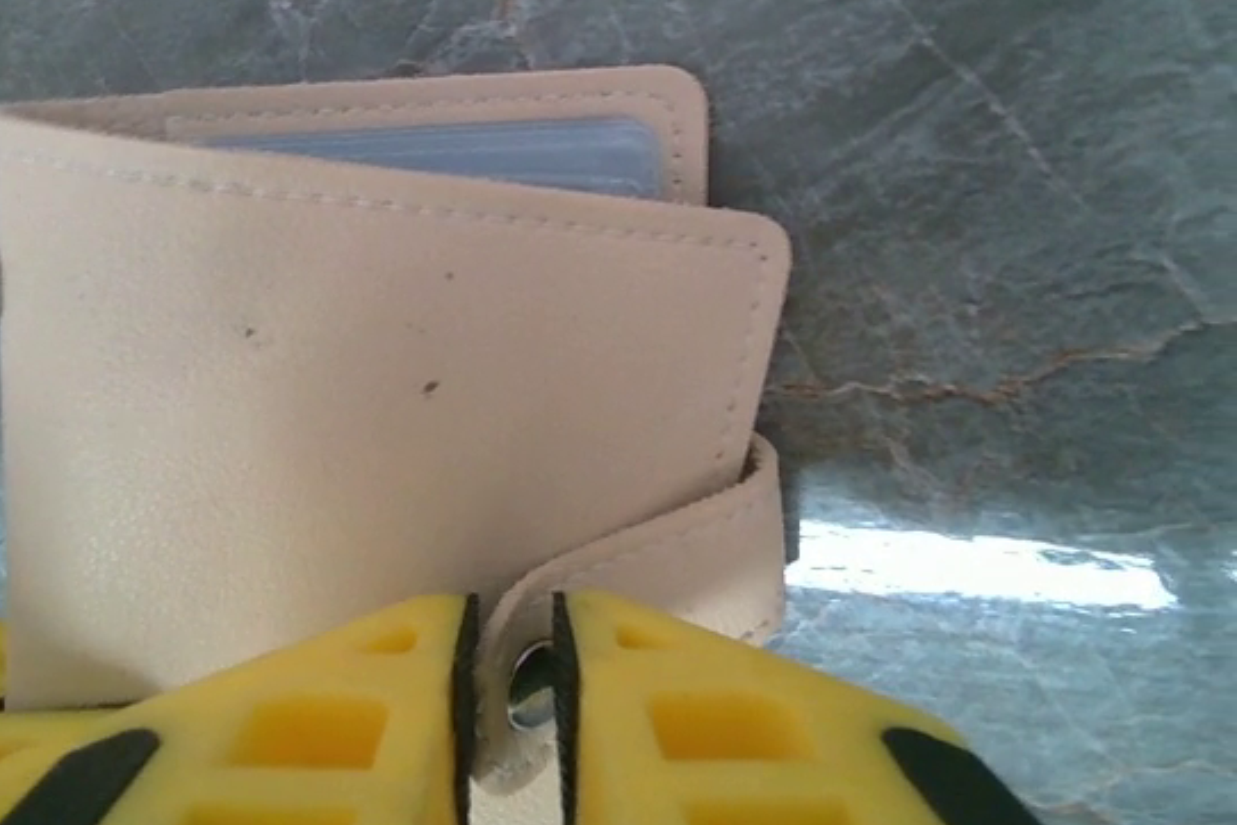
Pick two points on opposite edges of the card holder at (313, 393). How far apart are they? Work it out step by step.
True span ≈ 8.1 cm
Edge pixels: (2, 404), (764, 366)
Apparent span = √((764 − 2)² + (404 − 366)²) = 763 px
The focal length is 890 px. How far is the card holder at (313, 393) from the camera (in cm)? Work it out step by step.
Depth = focal length × true span ÷ apparent span = 890 × 8.1 ÷ 763 = 9.4 cm
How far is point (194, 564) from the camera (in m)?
0.092
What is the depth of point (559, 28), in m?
0.105
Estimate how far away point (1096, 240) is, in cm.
8.8
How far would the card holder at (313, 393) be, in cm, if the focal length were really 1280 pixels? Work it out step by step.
Depth = focal length × true span ÷ apparent span = 1280 × 8.1 ÷ 763 = 13.6 cm
